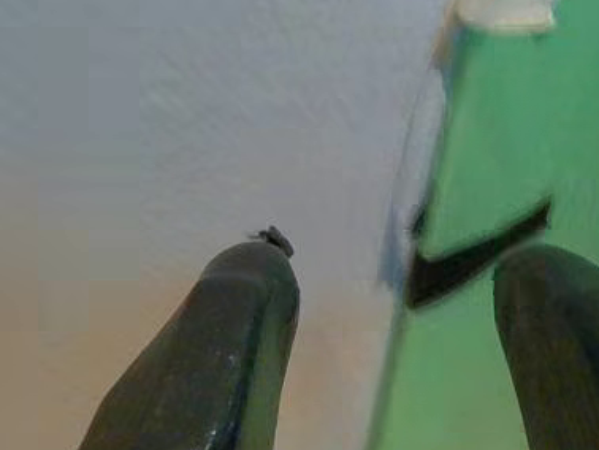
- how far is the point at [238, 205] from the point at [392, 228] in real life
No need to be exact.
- 2 in
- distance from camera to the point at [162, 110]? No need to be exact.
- 4 in
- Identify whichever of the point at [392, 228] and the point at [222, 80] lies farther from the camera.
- The point at [392, 228]
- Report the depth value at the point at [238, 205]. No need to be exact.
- 5 in
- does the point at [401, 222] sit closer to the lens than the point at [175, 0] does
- No
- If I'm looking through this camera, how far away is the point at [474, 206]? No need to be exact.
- 7 in
